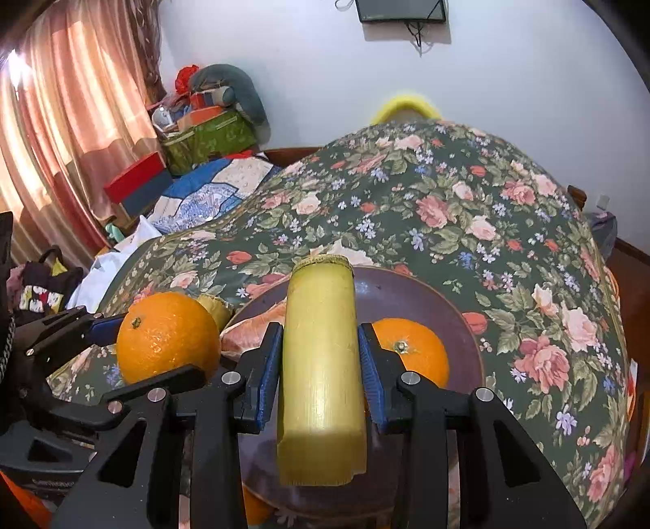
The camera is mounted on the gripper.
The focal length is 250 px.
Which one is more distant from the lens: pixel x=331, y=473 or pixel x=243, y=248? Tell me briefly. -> I think pixel x=243, y=248.
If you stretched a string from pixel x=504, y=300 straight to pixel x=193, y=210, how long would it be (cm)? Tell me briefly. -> Straight line: 84.3 centimetres.
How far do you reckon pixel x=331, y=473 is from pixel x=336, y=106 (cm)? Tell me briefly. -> ~147.3 centimetres
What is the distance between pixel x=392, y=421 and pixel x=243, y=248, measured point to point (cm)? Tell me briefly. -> About 27.1 centimetres.
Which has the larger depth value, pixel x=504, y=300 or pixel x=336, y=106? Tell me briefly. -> Pixel x=336, y=106 is deeper.
